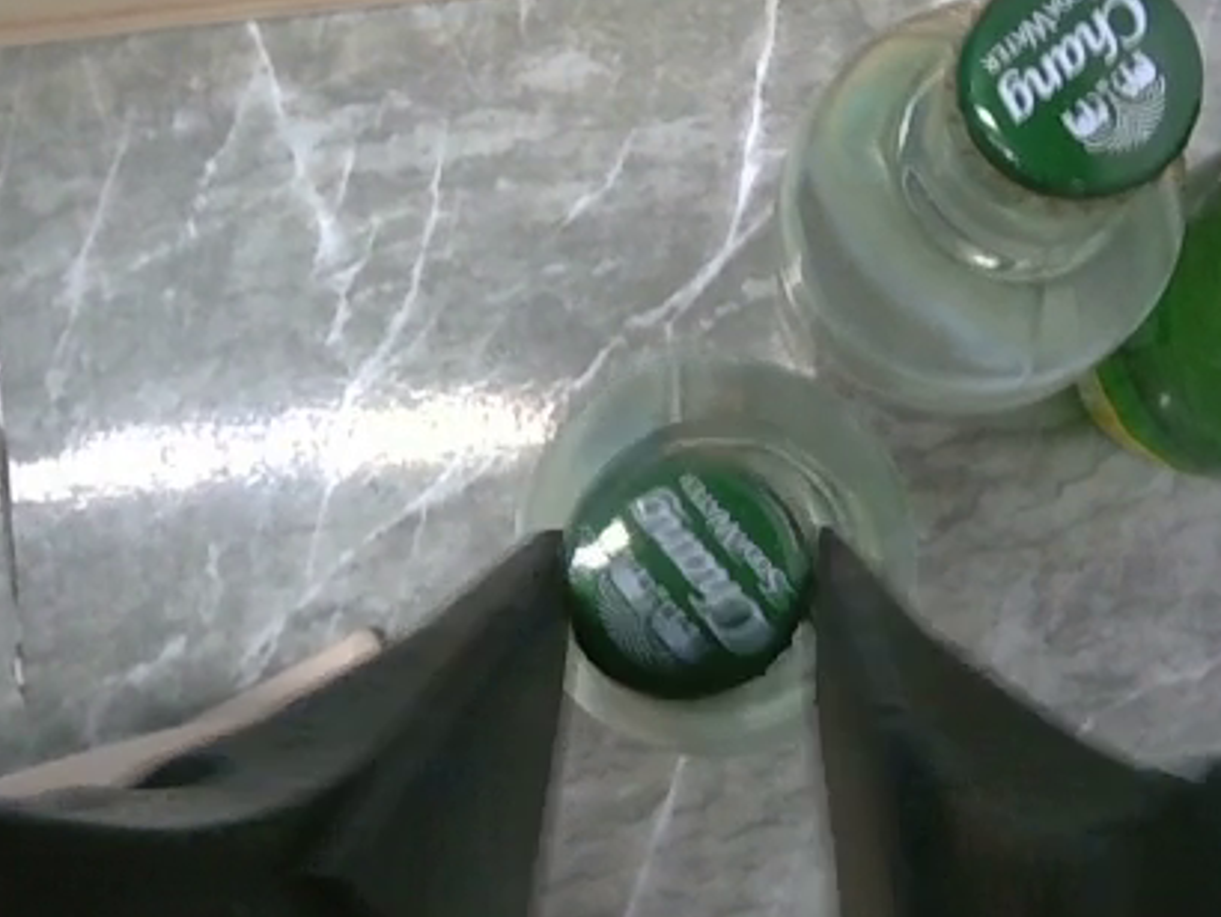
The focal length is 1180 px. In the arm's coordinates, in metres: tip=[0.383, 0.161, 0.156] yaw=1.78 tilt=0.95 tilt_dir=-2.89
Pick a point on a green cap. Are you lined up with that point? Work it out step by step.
Green cap: at (689, 567)
Going straight down, the gripper lands at: (686, 564)
Gap right in the image ≈ 0.003 m
Gap up in the image ≈ 0.000 m
Image right, in the arm's axes = (cos(yaw), sin(yaw)) = (cos(1.78), sin(1.78)) = (-0.208, 0.978)
Image up, in the arm's axes = (-sin(yaw), cos(yaw)) = (-0.978, -0.208)
Move = gap right × image right + gap up × image up = 0.003 × (-0.208, 0.978) + 0.000 × (-0.978, -0.208) = (-0.001, 0.003) m
Goal = tip + move = (0.383, 0.161) + (-0.001, 0.003) = (0.382, 0.164) m
Length of the move = √((-0.001)² + 0.003²) = 0.003 m
Lined up (within 0.02 m)? 0.003 < 0.02, so yes
